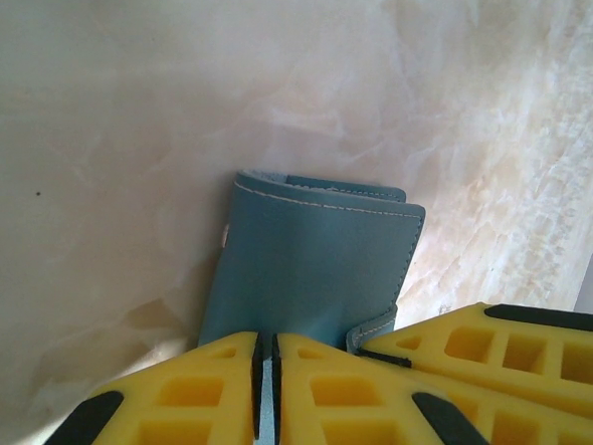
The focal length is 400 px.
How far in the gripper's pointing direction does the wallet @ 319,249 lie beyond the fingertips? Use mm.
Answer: 16 mm
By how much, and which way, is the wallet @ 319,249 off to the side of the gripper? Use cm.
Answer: Right by 1.3 cm
